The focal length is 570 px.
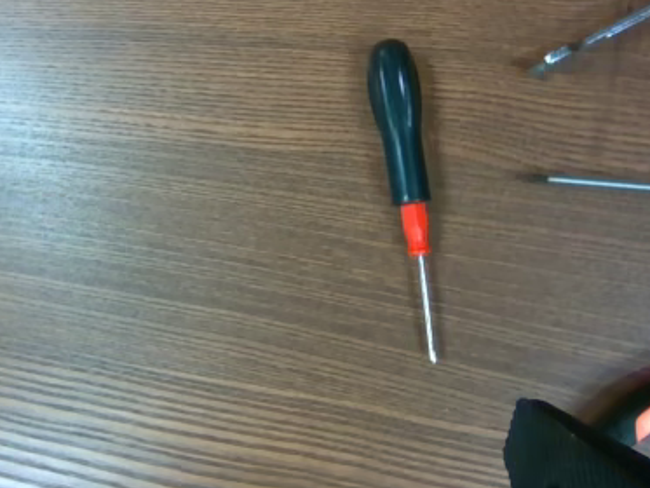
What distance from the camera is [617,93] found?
273 mm

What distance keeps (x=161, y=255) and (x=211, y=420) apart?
88 millimetres

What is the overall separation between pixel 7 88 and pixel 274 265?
18.1cm

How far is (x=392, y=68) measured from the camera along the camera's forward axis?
25.7 centimetres

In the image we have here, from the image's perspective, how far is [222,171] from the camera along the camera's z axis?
0.928 feet

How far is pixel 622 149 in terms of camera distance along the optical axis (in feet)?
0.896

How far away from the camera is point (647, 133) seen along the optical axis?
273mm

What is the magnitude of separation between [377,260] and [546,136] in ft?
0.311

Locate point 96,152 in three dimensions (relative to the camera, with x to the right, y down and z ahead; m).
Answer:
(-0.122, -0.049, 0.286)

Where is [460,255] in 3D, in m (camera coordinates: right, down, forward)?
(0.061, 0.005, 0.277)

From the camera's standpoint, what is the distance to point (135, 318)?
286mm

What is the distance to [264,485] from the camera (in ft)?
0.927

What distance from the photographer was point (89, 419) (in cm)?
28.8

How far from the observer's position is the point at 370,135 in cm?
27.9

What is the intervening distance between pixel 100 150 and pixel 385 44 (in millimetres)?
155

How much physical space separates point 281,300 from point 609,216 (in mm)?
152

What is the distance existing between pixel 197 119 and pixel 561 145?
17.3 centimetres

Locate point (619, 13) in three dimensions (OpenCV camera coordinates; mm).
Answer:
(131, -105, 273)
